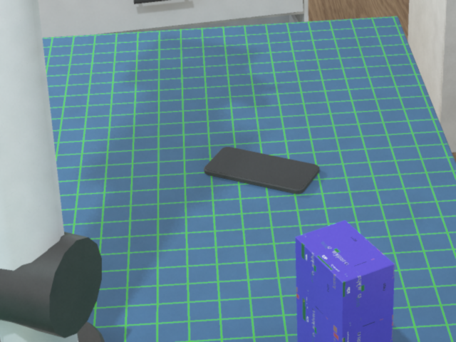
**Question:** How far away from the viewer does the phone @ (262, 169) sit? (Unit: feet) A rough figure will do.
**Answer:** 6

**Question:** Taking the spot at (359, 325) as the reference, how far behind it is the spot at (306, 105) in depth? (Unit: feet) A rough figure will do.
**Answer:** 2

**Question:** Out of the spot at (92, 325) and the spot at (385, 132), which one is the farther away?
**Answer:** spot at (385, 132)

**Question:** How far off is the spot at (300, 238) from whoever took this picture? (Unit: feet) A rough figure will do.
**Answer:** 4

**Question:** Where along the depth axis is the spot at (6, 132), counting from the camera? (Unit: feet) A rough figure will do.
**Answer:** 4

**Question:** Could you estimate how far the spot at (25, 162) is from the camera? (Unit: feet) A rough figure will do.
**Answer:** 4

